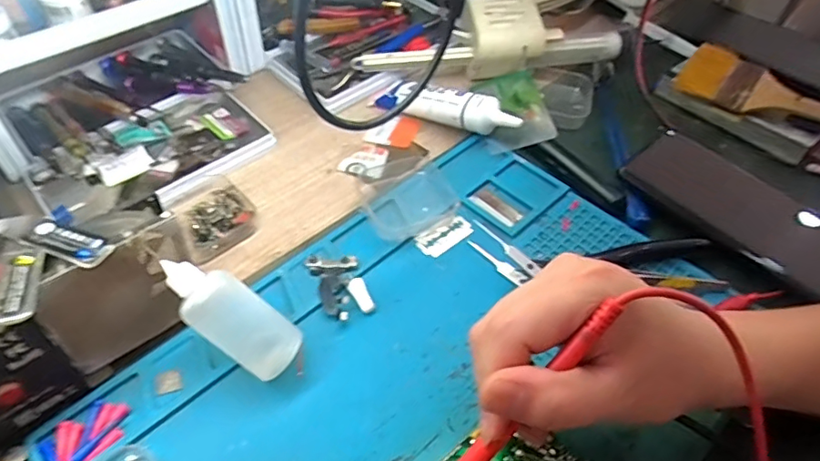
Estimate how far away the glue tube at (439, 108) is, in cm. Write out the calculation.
Edge pixels: (385, 90), (523, 124)
Actual span: about 11.8 cm
Span in the image = sqrt((523 - 385)^2 + (124 - 90)^2) = 142 px
Focal length: about 540 px
Depth = focal length * actual span / span in the image = 540 * 11.8 / 142 = 44.9 cm
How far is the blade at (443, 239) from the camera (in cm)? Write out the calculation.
Edge pixels: (421, 251), (469, 222)
Actual span: about 4.0 cm
Span in the image = sqrt((469 - 421)^2 + (251 - 222)^2) = 56 px
Depth = focal length * actual span / span in the image = 540 * 4.0 / 56 = 38.6 cm
